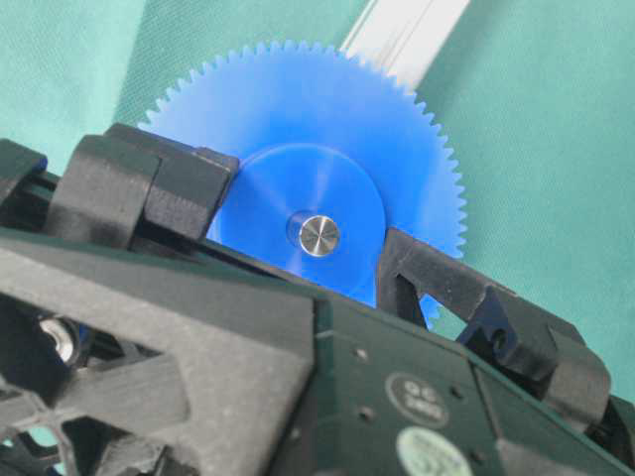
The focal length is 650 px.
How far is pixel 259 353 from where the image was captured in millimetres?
91

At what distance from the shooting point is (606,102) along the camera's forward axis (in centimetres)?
27.4

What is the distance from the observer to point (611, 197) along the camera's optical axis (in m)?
0.279

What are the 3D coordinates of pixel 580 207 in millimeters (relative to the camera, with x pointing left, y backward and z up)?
(-116, -279, 17)

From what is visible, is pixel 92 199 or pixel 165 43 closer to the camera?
pixel 92 199

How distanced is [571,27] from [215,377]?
24.2 cm

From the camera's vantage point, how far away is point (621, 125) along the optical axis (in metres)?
0.275

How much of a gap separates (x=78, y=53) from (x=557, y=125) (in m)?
0.201

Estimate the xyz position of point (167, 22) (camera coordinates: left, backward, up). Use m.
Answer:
(0.059, -0.258, 0.090)

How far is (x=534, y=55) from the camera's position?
27.1 centimetres

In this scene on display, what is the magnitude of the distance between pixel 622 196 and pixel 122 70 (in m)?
0.217

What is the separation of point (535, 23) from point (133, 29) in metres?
0.165

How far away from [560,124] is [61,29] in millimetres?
210

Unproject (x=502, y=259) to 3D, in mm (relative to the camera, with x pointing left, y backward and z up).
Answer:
(-83, -281, -5)

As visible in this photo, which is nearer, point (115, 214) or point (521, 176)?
point (115, 214)

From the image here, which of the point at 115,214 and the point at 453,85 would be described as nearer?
the point at 115,214

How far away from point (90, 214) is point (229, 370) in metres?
0.045

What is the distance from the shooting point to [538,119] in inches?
10.79

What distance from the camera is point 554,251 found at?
11.07 inches

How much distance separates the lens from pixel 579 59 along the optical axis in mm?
271

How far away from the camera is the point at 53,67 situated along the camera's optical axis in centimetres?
26.0
